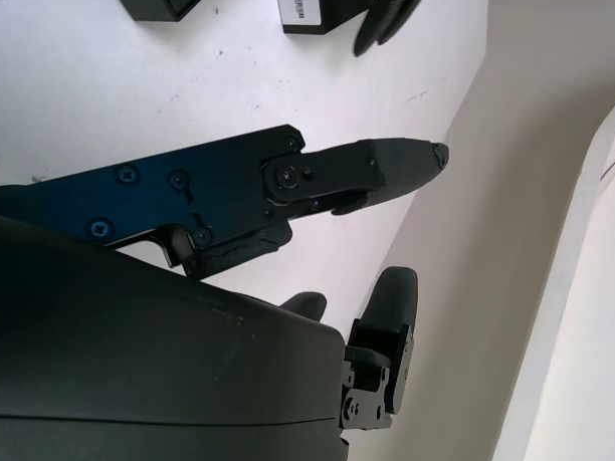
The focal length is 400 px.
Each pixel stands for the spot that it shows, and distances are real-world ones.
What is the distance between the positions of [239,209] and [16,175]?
0.176 metres

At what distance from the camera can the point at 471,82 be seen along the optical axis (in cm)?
88.5

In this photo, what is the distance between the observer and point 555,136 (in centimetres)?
86.0

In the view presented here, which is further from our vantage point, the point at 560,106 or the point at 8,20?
the point at 560,106

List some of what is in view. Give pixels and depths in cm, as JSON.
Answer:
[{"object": "pale wall", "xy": [549, 191], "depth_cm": 83.0}]

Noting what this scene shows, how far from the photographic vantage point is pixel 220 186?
0.083 metres

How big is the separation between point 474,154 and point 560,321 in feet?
1.319

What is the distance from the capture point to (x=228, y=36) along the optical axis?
0.913 ft

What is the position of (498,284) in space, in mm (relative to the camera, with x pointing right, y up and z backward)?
(392, -111, -796)

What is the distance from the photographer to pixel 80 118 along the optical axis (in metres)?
0.216

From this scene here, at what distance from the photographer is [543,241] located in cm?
79.9

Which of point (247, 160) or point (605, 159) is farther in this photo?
point (605, 159)

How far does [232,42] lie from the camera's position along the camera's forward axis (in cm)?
28.2

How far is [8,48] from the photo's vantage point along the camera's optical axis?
181mm

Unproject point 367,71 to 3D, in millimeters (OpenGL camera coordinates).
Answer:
(70, 186, -459)

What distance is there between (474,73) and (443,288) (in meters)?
0.491

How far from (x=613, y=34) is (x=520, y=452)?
909mm

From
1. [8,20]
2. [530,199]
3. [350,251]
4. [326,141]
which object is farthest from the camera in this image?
[530,199]
